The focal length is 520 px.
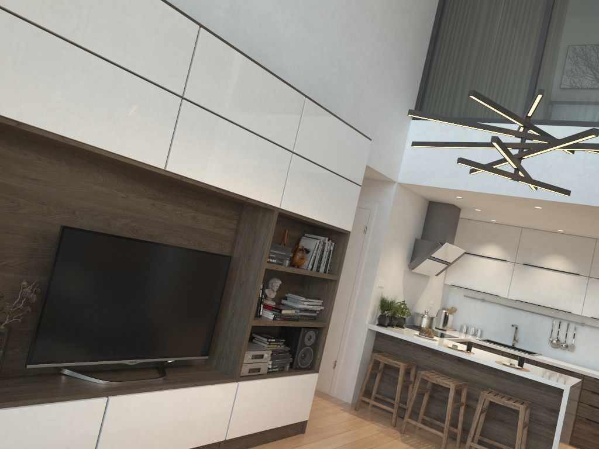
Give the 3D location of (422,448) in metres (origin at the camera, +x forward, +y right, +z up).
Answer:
(4.54, 1.08, -1.96)

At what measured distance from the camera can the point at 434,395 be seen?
5.20 metres

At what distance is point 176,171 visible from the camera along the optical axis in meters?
2.74

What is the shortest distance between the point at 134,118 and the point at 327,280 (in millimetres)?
2320

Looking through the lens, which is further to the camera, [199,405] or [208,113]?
[199,405]

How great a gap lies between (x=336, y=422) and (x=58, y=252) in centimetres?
316

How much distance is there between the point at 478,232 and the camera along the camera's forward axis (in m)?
7.08

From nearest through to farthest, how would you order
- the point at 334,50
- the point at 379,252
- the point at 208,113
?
the point at 208,113, the point at 334,50, the point at 379,252

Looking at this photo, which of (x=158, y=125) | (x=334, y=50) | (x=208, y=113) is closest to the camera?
(x=158, y=125)

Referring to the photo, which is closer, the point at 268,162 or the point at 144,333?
the point at 144,333

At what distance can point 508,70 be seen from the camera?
517 cm

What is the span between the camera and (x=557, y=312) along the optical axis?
665 cm

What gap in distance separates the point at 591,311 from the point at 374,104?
146 inches

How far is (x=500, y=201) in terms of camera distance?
530 cm

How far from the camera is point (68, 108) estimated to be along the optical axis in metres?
2.22

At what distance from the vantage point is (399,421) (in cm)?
523

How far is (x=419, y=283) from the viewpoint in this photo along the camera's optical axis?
6.53 metres

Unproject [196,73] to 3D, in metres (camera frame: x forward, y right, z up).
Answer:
(2.74, -0.54, 0.80)

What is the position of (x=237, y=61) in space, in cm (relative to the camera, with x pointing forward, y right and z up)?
(297, -35, 93)

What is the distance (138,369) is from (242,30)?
2260 millimetres

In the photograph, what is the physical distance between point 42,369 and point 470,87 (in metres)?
4.63

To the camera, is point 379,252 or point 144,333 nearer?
point 144,333

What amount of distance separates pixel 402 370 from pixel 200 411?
2483 mm
